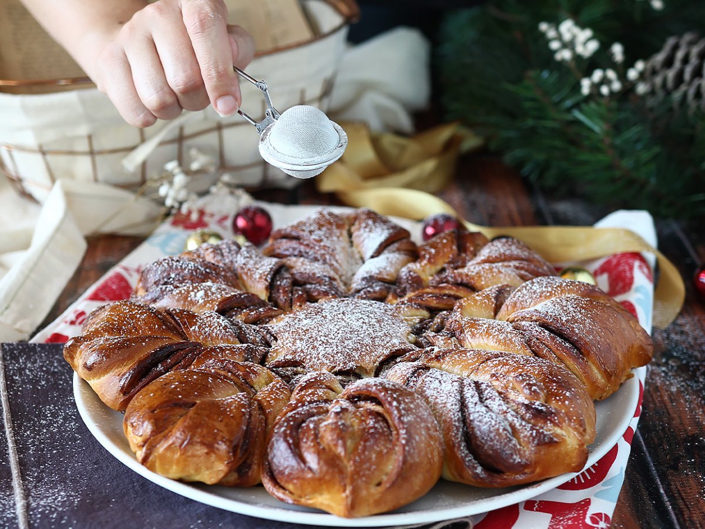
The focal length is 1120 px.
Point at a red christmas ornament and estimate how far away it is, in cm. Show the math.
Pixel: (438, 225)
Opposite edges: (422, 232), (457, 218)
Apparent span = sqrt((457 - 422)^2 + (232 - 218)^2) = 38 px
Physical span: about 2.7 cm
Depth = focal length * physical span / apparent span = 1120 * 2.7 / 38 = 79.6 cm
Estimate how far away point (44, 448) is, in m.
0.626
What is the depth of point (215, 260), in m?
0.712
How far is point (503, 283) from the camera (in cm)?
68.5
